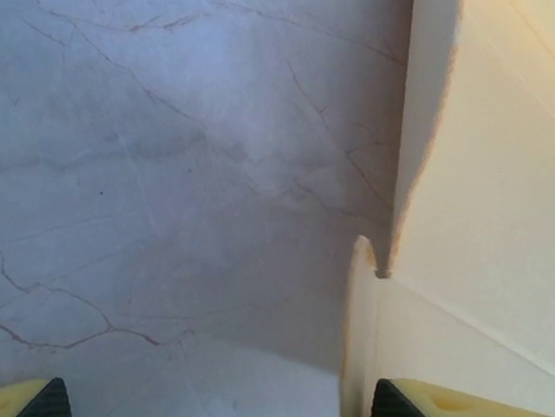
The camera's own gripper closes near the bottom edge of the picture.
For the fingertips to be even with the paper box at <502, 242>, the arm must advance 8.5 cm.
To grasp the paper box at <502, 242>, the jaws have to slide right.
